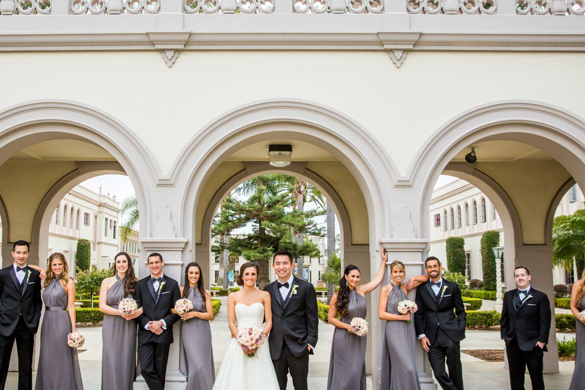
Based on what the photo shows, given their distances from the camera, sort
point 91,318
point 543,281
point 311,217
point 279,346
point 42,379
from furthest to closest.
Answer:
point 311,217 > point 91,318 > point 543,281 > point 42,379 > point 279,346

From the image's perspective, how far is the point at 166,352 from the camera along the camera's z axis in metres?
6.55

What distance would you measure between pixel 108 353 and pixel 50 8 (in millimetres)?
4414

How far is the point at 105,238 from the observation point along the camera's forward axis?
1966 inches

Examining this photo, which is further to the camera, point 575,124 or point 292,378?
point 575,124

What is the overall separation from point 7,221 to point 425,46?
7677 mm

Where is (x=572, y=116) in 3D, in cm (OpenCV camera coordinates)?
(342, -96, 722)

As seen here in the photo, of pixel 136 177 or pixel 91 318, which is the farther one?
pixel 91 318

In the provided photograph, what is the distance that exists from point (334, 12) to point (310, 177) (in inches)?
149

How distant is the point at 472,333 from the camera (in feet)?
55.1

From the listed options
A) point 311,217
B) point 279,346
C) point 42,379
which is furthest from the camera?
point 311,217

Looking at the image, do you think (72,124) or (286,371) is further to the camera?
(72,124)

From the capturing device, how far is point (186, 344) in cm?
655

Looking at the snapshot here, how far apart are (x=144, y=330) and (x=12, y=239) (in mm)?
5096

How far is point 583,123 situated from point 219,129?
4.45m

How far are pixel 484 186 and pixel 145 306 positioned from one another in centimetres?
691

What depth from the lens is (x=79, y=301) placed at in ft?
86.6

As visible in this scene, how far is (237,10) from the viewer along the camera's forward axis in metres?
7.34

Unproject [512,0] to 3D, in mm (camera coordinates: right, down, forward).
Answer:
(2811, -2493, 7512)

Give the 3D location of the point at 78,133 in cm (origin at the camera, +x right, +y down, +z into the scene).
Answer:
(-269, -77, 708)

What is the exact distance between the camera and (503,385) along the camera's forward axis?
872 cm

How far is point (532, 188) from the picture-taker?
10.4 m

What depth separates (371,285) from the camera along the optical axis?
666cm
